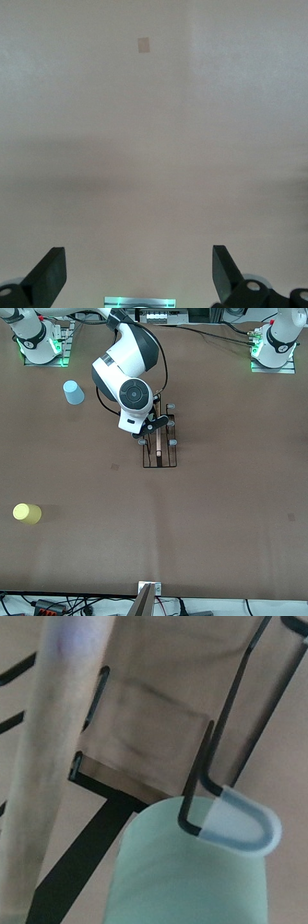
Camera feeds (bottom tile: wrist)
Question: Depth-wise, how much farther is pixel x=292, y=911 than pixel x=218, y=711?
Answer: by 5.0 cm

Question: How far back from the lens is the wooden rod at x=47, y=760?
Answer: Approximately 10.9 cm.

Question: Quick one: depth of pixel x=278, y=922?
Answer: It's roughly 32.8 cm from the lens.

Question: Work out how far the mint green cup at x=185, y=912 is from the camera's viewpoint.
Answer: Approximately 13.0 cm.

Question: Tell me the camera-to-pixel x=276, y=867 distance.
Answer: Maybe 30.6 cm.

